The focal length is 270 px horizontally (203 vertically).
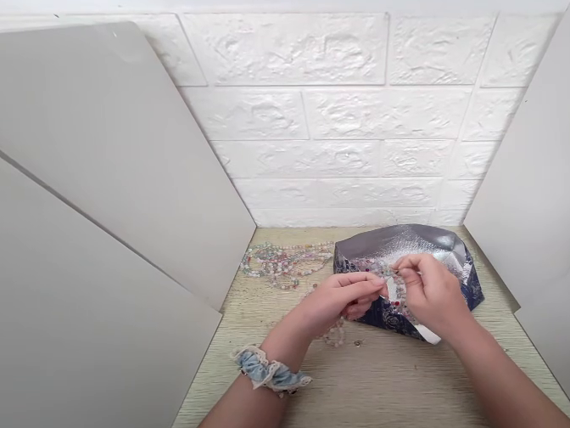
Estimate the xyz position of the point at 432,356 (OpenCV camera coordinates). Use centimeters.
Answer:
(16.6, 22.0, 25.8)

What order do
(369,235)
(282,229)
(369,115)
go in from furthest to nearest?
(282,229) → (369,235) → (369,115)

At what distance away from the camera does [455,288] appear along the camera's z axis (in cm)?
21.8

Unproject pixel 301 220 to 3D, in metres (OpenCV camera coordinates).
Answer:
(0.031, 0.015, 0.519)

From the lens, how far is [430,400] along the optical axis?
218 millimetres

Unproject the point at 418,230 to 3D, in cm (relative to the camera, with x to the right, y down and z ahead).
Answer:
(20.7, 3.1, 39.5)

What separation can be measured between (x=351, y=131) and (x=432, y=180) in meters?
0.157

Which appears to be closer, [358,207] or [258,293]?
[258,293]

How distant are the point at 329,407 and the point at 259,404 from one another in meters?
0.086

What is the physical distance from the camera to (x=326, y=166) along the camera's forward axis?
0.416 meters

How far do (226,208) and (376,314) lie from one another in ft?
1.737

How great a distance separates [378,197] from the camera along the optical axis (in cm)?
44.0

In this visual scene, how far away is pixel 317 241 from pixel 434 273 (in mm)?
271

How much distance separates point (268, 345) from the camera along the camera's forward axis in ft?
0.798

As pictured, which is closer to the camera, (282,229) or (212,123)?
(212,123)

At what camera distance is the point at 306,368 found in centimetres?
28.3

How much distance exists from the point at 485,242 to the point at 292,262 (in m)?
0.307

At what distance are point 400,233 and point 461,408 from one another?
0.298 m

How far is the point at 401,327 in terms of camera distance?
0.281 meters

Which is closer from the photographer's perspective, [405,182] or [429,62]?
[429,62]

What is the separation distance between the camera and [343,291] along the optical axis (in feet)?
0.794

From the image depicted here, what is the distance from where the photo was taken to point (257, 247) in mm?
486

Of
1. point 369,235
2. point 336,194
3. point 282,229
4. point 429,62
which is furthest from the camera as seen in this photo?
point 282,229
